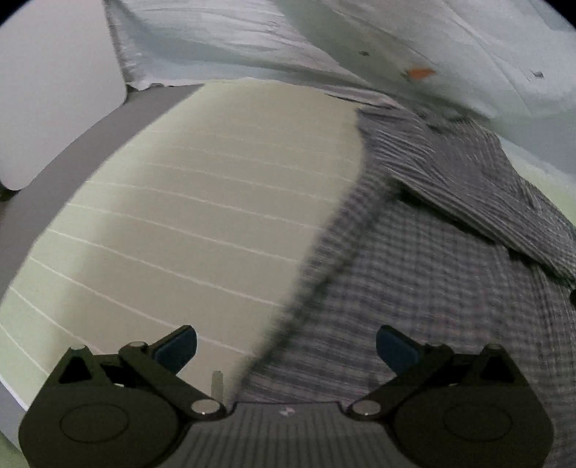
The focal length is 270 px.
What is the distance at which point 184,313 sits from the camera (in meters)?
0.206

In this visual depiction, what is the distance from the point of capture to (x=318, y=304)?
0.220 m

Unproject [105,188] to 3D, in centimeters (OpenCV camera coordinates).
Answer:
(-24.8, -6.7, 30.7)

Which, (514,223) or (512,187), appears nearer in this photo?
(514,223)

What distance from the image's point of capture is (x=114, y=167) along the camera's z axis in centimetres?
33.9

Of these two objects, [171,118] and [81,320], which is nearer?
[81,320]

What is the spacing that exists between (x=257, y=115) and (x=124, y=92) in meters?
0.374

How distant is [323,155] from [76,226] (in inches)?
13.45

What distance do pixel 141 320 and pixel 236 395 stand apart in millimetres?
102

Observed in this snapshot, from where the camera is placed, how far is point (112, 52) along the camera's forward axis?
421 mm

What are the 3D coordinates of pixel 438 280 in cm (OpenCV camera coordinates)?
(15.0, 4.4, 23.8)

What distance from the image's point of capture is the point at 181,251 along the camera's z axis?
247mm

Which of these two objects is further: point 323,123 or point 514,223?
point 323,123

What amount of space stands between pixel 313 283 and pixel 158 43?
2.195 ft

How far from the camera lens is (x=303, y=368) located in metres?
0.185

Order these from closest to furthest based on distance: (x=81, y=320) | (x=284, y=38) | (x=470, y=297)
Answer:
(x=81, y=320) < (x=470, y=297) < (x=284, y=38)

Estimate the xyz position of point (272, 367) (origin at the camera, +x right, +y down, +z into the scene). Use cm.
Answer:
(-1.1, 9.8, 18.3)

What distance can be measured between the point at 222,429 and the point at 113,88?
0.695 m

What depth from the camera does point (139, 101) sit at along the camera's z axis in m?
0.522

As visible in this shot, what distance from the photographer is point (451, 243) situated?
27.2 cm

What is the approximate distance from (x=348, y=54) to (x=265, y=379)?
0.585 metres

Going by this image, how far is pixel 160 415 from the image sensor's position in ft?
0.158

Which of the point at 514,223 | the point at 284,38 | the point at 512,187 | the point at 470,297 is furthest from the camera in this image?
the point at 284,38
